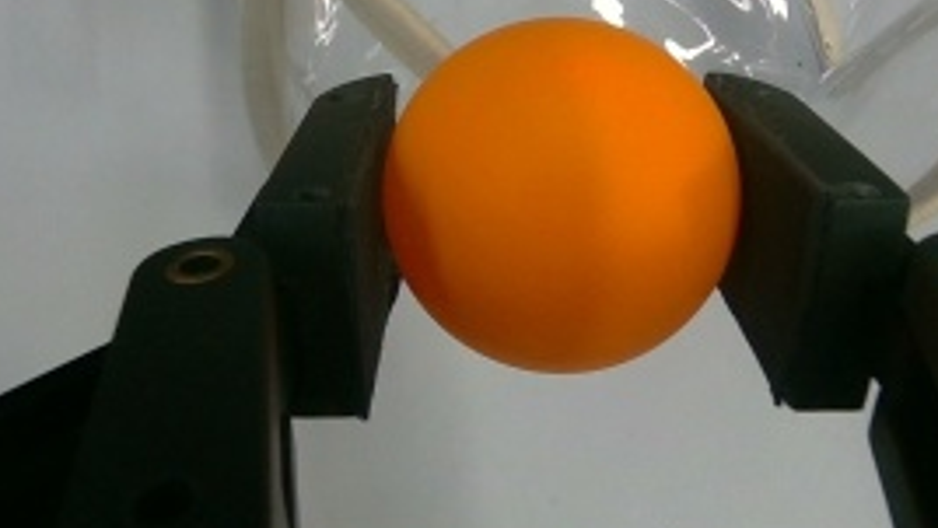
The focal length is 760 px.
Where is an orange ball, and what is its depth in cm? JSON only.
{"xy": [561, 173], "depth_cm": 8.4}
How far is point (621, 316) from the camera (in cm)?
8.5
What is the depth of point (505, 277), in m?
0.085
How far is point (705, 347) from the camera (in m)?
0.313
